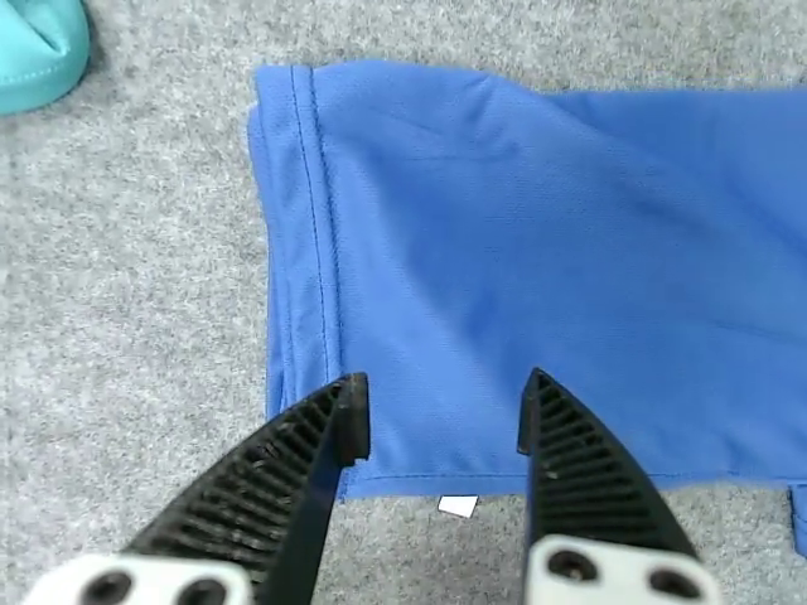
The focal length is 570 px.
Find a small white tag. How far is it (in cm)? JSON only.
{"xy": [458, 507], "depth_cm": 22.3}
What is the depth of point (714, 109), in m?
0.206
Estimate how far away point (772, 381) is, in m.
0.222
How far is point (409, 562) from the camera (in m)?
0.226
